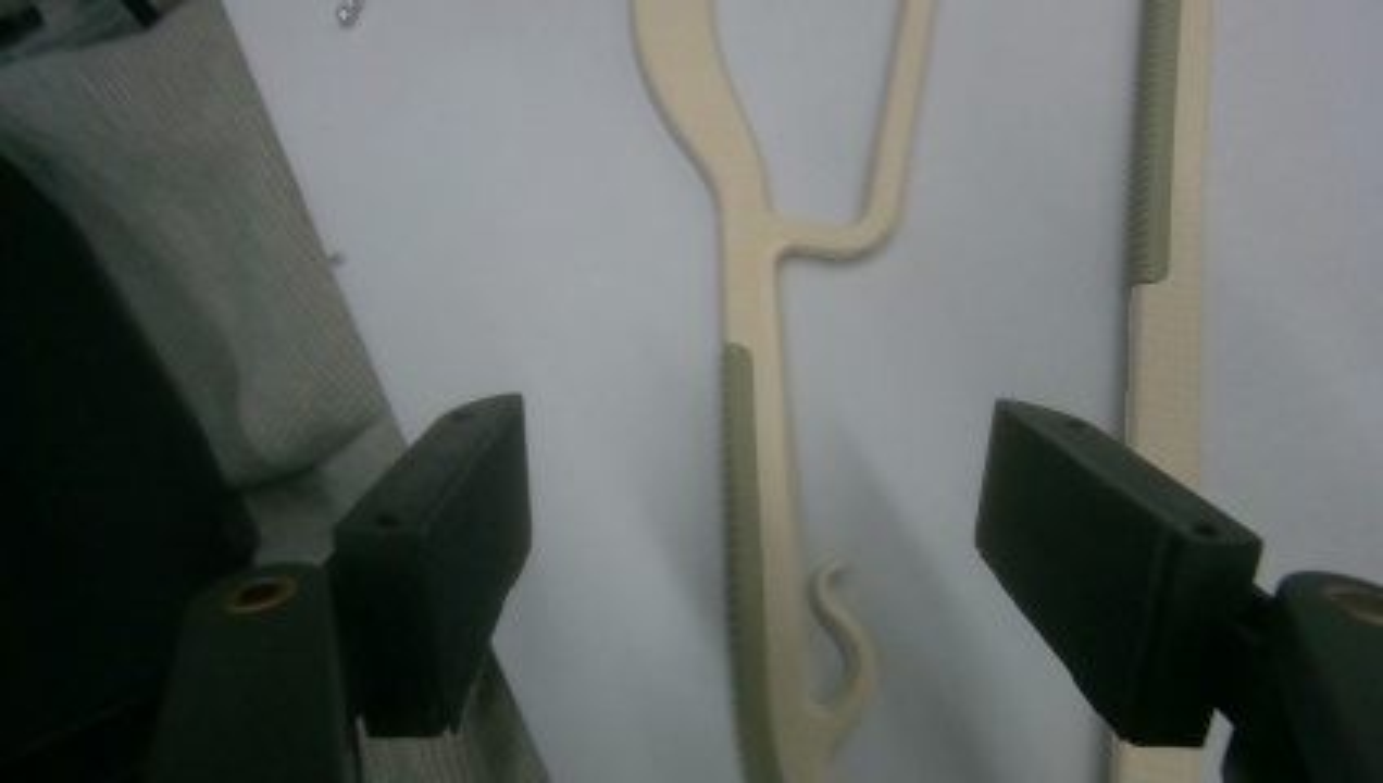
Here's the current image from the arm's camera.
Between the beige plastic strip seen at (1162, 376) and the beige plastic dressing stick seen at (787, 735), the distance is 10 cm.
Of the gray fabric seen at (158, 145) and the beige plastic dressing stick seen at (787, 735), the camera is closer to the beige plastic dressing stick.
